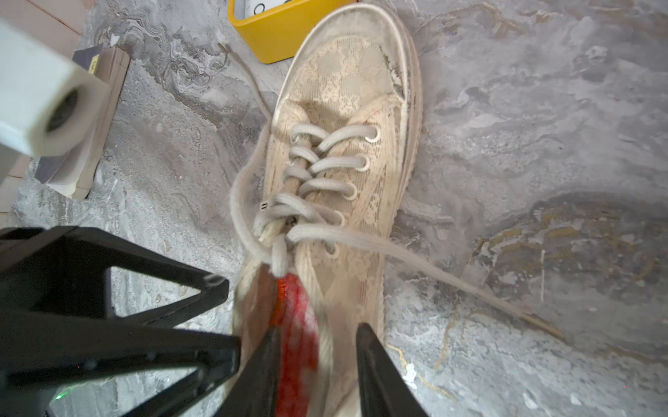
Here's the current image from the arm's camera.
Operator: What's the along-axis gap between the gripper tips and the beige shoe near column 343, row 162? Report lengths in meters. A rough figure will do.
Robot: 0.06 m along the approach axis.
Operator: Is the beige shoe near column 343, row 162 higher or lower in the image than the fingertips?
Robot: In the image, the beige shoe near column 343, row 162 appears higher than the fingertips.
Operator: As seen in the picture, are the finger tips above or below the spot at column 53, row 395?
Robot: The finger tips appear above the spot at column 53, row 395 in the picture.
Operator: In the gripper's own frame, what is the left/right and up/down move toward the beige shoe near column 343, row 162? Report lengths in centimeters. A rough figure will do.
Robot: The gripper should go 1 cm to the right and 5 cm up.
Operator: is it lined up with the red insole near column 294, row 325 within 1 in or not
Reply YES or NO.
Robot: YES
